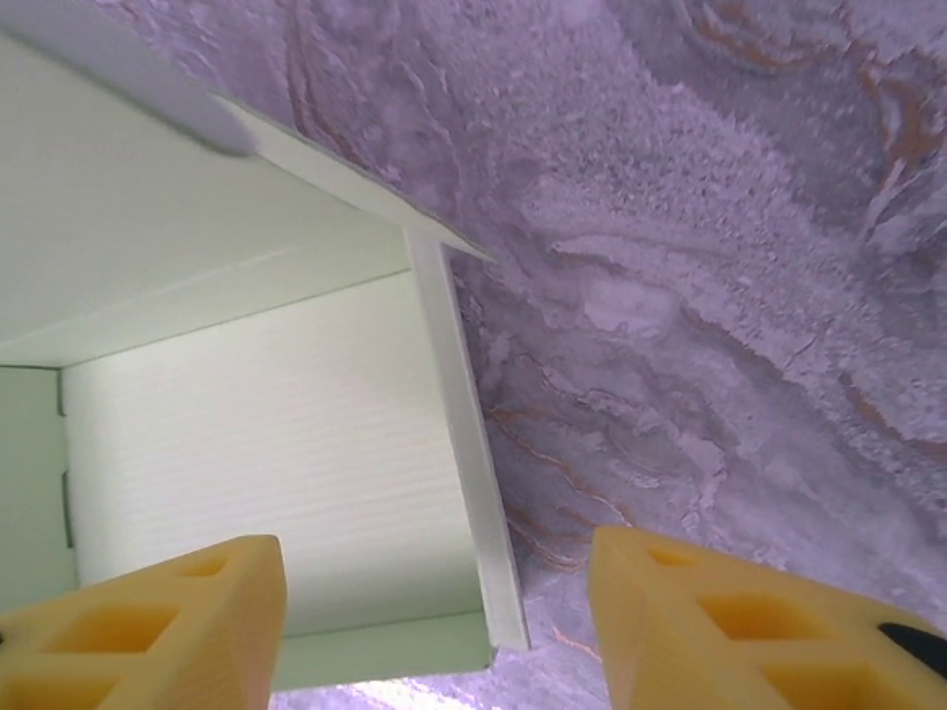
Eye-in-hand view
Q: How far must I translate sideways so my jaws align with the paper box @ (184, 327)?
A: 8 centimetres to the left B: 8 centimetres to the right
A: A
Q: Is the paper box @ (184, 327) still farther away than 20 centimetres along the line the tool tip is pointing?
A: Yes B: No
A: B
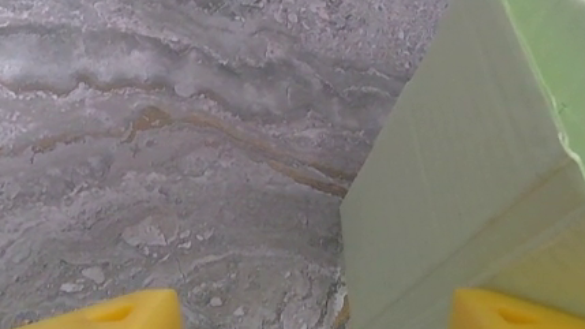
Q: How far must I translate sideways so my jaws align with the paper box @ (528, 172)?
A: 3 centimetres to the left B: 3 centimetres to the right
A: B
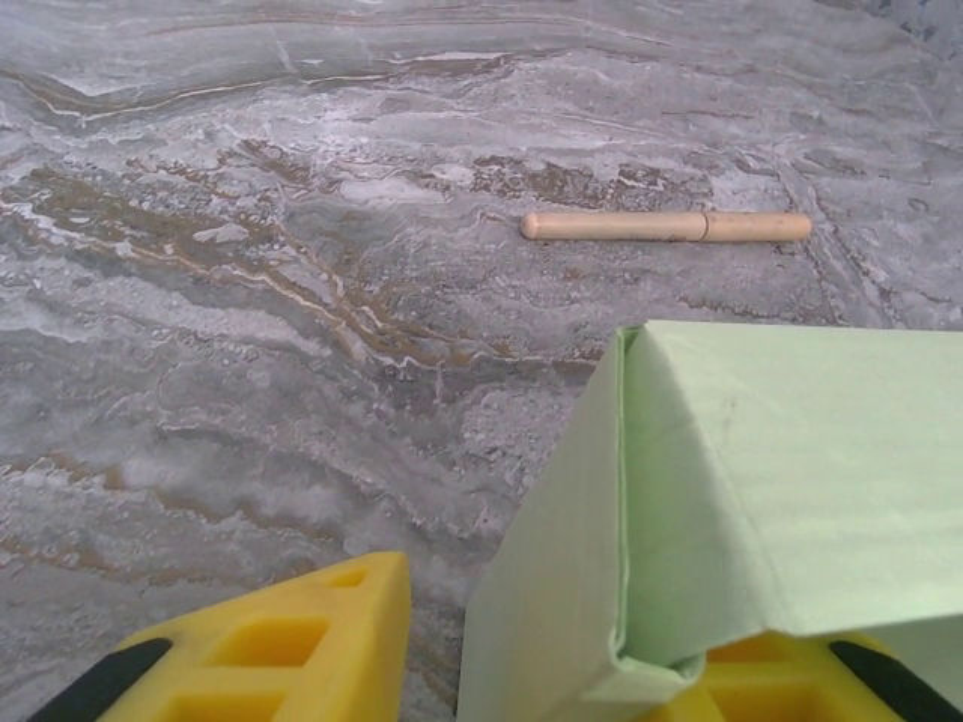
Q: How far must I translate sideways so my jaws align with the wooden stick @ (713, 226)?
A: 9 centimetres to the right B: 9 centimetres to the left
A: A
